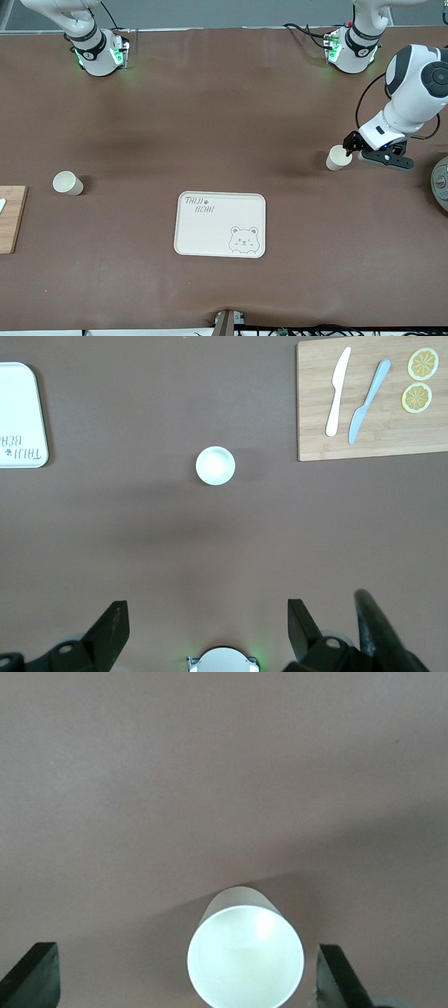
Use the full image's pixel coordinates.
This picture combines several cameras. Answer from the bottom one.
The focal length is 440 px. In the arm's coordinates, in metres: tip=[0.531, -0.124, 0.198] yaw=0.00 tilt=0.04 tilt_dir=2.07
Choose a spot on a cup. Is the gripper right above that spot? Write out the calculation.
Cup: pixel (245, 959)
Where the gripper would land: (208, 863)
Gap right in the image: about 0.030 m
Gap up in the image: about -0.079 m
Image right, in the arm's axes = (cos(yaw), sin(yaw)) = (cos(0.00), sin(0.00)) = (1.000, 0.000)
Image up, in the arm's axes = (-sin(yaw), cos(yaw)) = (0.000, 1.000)
Move = gap right * image right + gap up * image up = 0.030 * (1.000, 0.000) + (-0.079) * (0.000, 1.000) = (0.030, -0.079) m
New position = tip + move = (0.531, -0.124) + (0.030, -0.079) = (0.561, -0.203) m
Length of the move = sqrt(0.030^2 + (-0.079)^2) = 0.085 m
Lined up (within 0.02 m)? 0.085 >= 0.02, so no
